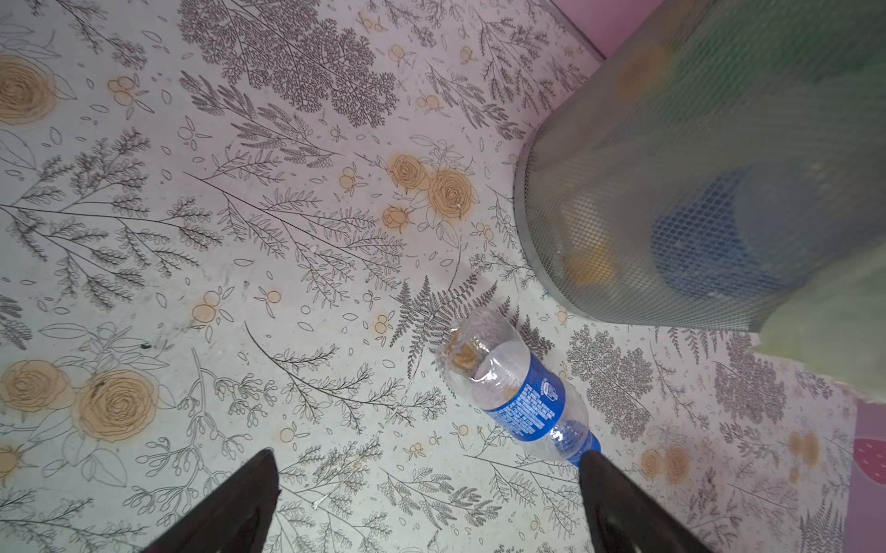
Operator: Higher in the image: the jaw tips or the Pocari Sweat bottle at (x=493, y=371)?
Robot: The Pocari Sweat bottle at (x=493, y=371)
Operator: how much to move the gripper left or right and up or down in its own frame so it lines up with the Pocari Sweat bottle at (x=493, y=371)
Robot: Right 1.8 in; down 2.1 in
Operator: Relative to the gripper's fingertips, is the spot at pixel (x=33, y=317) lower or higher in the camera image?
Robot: Higher
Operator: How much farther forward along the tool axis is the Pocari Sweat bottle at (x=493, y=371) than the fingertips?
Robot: 4.1 in
